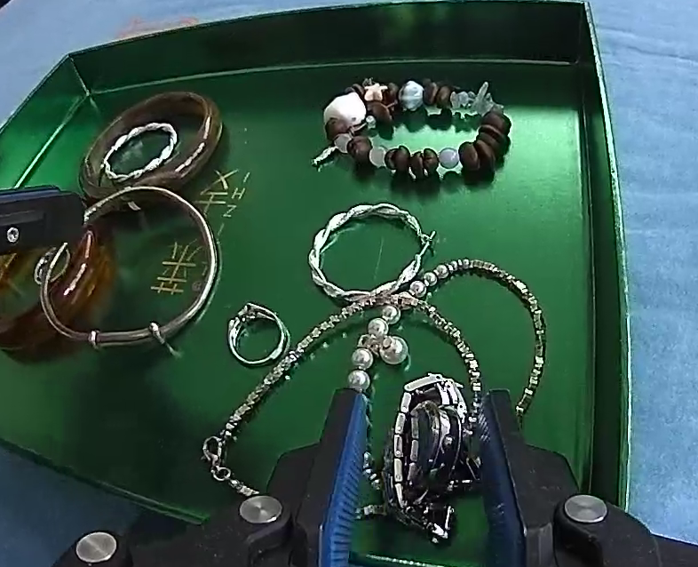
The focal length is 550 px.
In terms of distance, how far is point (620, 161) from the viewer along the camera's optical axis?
0.19 m

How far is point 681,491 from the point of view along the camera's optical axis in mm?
116

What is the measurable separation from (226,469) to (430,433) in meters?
0.06

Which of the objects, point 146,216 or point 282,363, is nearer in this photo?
point 282,363

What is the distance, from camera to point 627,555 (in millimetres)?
63

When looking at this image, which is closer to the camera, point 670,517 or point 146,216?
point 670,517

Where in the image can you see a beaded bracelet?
(489, 139)

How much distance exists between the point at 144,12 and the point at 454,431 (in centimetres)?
42.5

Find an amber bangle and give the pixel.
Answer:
(90, 277)

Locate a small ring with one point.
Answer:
(258, 336)

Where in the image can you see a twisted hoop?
(360, 215)

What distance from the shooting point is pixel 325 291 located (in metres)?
0.18

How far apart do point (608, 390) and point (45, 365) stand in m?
0.20

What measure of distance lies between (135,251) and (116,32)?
27.7cm

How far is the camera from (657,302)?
0.490ft

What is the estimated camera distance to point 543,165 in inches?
7.46

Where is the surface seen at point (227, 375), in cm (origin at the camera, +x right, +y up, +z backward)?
(-3.9, -2.9, -16.9)

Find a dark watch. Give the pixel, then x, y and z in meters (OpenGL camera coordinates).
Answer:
[432, 438], at (0.020, -0.038, -0.129)

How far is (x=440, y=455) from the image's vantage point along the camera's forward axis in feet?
0.42

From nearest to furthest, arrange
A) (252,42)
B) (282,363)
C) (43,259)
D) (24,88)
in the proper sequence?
(282,363) < (43,259) < (252,42) < (24,88)

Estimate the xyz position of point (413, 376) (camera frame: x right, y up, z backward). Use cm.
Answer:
(1.8, -2.6, -15.4)

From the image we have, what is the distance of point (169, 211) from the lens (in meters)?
0.22

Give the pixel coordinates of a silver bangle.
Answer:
[196, 233]
